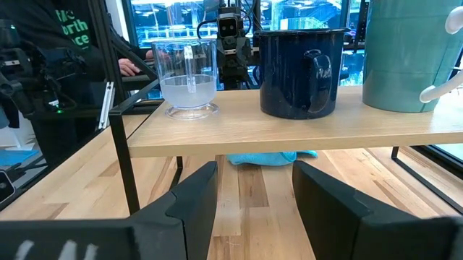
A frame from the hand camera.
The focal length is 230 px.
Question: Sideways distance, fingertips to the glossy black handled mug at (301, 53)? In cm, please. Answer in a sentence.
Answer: In the left-right direction, the glossy black handled mug at (301, 53) is displaced from the claw by 5.1 cm right.

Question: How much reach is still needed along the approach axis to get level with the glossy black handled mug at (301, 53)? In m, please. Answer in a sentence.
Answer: For the fingertips to be even with the glossy black handled mug at (301, 53), the arm must advance 0.135 m.

